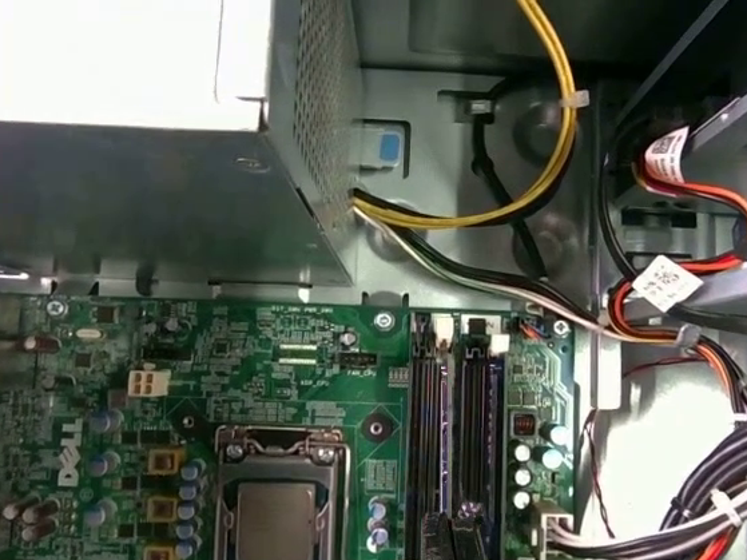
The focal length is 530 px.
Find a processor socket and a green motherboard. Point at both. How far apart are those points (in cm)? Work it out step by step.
Processor socket: at (278, 521), depth ≈ 20.4 cm
Green motherboard: at (126, 350), depth ≈ 21.2 cm
Offset across the image ≈ 9.2 cm
Depth offset = 21.2 − 20.4 = 0.8 cm
Distance = √(offset across the image² + depth offset²) = √(9.2² + 0.8²) = 9.2 cm
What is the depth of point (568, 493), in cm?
20.8
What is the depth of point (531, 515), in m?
0.200
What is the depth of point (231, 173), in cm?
9.4
